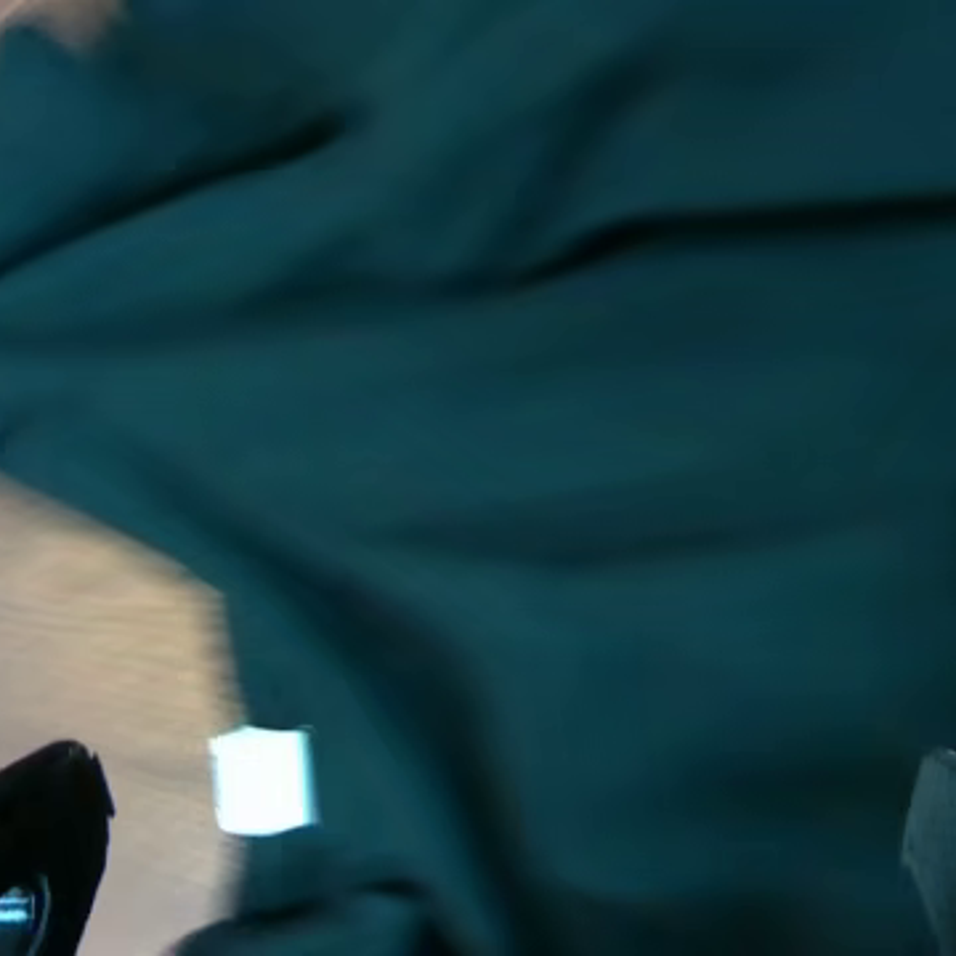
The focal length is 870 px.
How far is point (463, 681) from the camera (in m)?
0.21
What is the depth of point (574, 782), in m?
0.19
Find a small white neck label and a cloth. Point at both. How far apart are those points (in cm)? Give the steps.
Small white neck label: at (264, 771), depth ≈ 24.7 cm
Cloth: at (707, 370), depth ≈ 16.8 cm
Difference in the image plane ≈ 15.2 cm
Depth difference = 24.7 - 16.8 = 7.9 cm
Total distance = √(difference in the image plane² + depth difference²) = √(15.2² + 7.9²) = 17.1 cm
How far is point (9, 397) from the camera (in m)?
0.32
